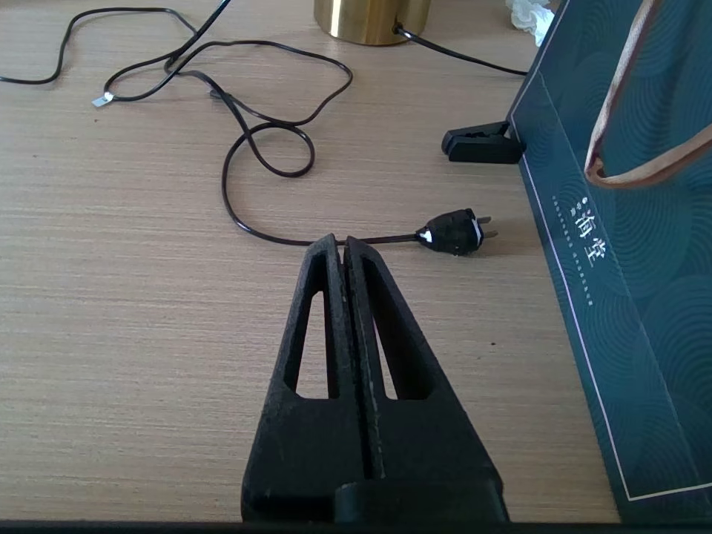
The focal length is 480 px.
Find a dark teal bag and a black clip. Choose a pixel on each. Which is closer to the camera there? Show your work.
Dark teal bag: pixel (662, 223), depth ≈ 25.8 cm
Black clip: pixel (480, 142), depth ≈ 42.0 cm
Comparison: 25.8 < 42.0
Answer: dark teal bag
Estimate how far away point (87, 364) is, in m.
0.305
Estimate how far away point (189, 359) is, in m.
0.311
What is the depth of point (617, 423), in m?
0.285
